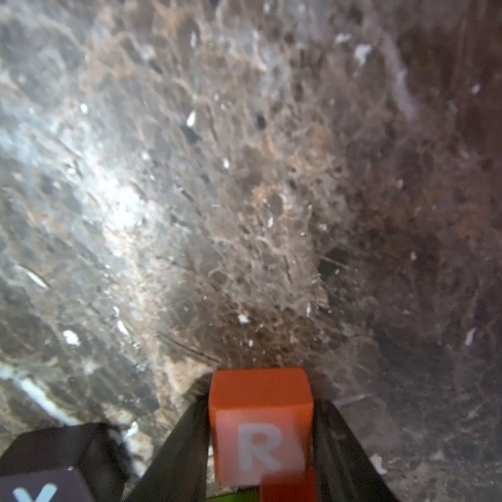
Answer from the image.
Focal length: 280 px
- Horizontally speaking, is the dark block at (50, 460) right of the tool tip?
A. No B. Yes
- A
